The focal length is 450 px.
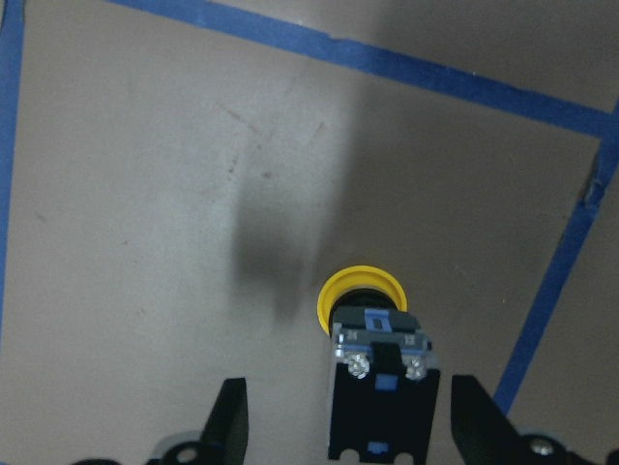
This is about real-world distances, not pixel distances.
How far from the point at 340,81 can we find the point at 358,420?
0.123 metres

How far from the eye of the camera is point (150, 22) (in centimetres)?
17.3

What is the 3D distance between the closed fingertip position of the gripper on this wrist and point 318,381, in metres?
0.055

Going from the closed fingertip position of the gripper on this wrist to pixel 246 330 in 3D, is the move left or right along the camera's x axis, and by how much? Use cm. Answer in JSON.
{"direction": "left", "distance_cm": 4.3}

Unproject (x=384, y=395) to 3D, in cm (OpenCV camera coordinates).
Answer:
(2.0, 4.5, 12.5)

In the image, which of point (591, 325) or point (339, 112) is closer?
point (339, 112)

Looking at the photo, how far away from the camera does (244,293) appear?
20.2 cm

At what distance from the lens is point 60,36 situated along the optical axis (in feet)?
0.573

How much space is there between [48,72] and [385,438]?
18.3 cm

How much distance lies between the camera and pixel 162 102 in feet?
0.592

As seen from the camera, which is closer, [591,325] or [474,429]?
[474,429]

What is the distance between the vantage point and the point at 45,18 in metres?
0.173

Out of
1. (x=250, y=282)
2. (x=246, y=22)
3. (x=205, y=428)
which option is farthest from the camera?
(x=250, y=282)

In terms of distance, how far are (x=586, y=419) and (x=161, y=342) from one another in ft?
0.679

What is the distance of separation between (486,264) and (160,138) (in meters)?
0.149

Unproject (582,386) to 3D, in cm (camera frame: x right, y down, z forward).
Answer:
(12.8, 7.1, 21.1)

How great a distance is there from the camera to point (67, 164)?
7.41 inches

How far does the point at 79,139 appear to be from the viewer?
7.30 inches

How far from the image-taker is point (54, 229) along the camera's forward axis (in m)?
0.196

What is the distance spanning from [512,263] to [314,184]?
0.303 ft

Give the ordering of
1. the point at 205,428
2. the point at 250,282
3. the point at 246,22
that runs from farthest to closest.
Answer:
the point at 250,282
the point at 246,22
the point at 205,428

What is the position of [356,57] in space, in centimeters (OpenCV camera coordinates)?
(1.7, -6.9, 17.4)

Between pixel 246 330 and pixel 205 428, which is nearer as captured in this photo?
pixel 205 428

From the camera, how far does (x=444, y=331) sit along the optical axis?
20.5 cm

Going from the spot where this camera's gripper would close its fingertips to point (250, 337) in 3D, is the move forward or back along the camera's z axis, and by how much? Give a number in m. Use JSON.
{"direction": "forward", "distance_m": 0.048}

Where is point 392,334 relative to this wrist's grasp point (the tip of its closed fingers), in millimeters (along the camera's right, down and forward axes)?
(12, -26, -21)

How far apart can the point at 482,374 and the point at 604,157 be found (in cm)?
10.8
